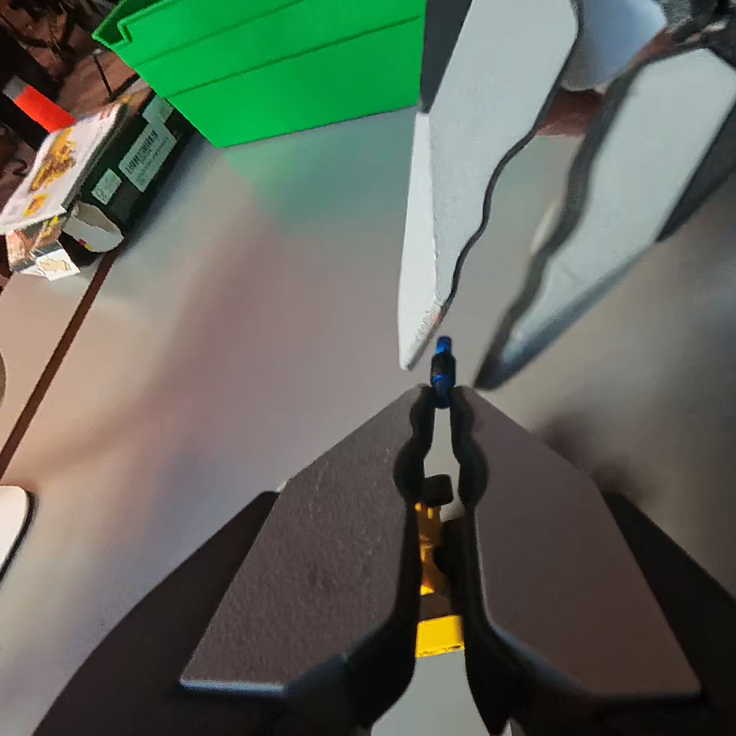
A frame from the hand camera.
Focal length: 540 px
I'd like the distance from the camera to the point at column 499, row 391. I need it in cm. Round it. 22
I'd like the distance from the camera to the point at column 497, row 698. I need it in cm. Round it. 7
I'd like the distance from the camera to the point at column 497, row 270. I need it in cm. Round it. 25
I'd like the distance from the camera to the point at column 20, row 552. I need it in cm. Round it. 33
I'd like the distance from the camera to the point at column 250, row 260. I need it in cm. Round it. 38
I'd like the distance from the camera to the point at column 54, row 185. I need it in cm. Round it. 51
